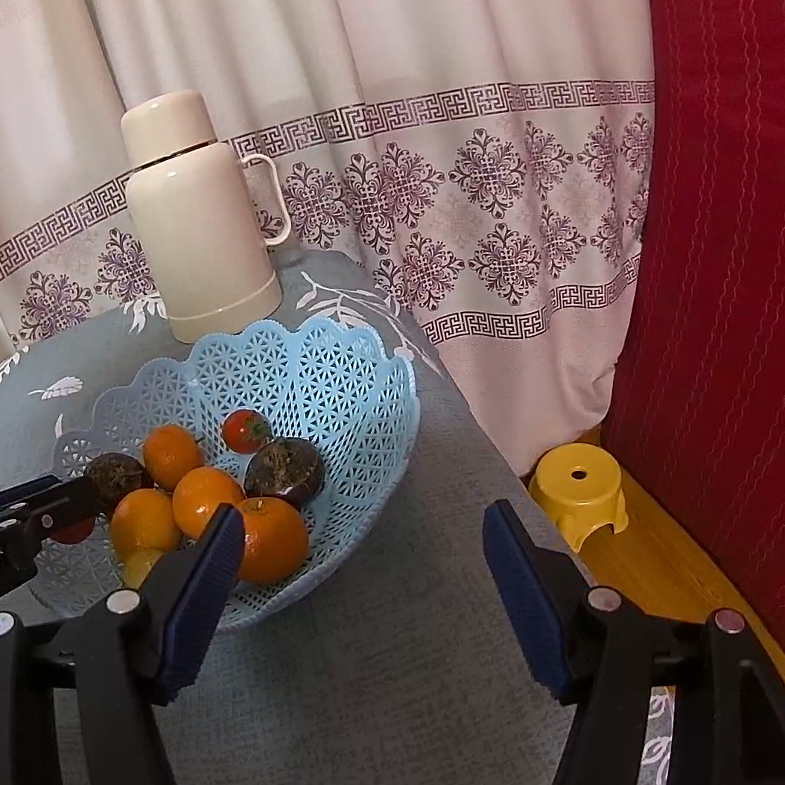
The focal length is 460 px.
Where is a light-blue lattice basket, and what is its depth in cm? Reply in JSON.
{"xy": [294, 347], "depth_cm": 28.5}
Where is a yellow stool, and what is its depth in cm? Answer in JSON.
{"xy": [581, 488], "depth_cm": 89.6}
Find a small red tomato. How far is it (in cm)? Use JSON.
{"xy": [246, 430], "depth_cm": 26.2}
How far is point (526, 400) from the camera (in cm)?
92.1
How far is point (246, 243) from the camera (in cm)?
41.7
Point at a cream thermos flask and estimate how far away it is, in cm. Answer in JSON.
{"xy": [197, 220], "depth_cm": 38.0}
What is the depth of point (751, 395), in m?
0.617
